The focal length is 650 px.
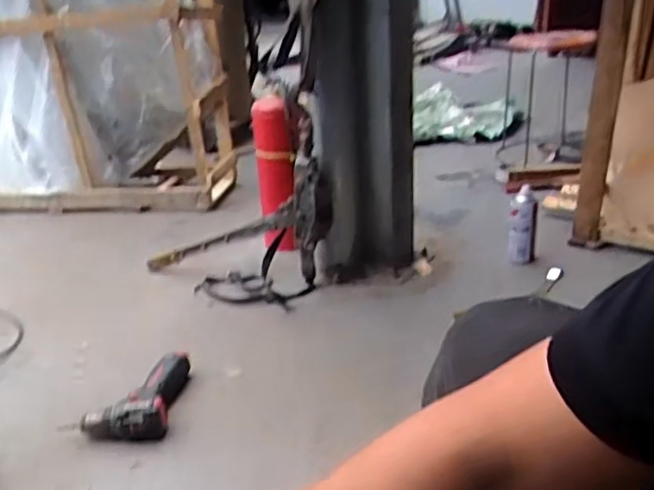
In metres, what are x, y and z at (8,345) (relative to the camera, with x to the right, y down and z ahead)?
(-0.678, 0.214, 1.389)

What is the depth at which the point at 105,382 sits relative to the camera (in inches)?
49.06

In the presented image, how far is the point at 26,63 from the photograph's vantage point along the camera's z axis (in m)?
1.899

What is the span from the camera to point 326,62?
4.331ft

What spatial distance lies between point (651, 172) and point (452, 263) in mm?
549

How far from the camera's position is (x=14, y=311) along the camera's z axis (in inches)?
56.84

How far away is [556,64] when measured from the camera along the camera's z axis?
2.666 m

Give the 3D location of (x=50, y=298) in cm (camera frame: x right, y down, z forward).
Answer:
(-63.4, 12.4, 149.7)

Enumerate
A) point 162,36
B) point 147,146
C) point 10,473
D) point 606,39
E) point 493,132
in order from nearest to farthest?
point 10,473 < point 606,39 < point 162,36 < point 147,146 < point 493,132

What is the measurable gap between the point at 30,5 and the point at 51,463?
149.6 cm

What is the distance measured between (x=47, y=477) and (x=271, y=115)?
3.029ft

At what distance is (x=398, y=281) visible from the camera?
5.056 feet

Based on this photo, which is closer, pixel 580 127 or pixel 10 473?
pixel 10 473

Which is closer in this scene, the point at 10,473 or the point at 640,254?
the point at 10,473

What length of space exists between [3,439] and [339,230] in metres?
0.795

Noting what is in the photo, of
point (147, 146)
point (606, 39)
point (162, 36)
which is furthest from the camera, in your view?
point (147, 146)

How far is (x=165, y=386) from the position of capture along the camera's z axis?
1153 mm

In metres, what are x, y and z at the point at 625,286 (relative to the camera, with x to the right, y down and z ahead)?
(0.141, 0.020, 0.308)

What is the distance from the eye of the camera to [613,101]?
1507 mm

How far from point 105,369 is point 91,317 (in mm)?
198

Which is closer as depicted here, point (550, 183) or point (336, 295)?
point (336, 295)

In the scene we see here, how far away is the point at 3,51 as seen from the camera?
1.895 meters

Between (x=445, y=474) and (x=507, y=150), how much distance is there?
2340 millimetres
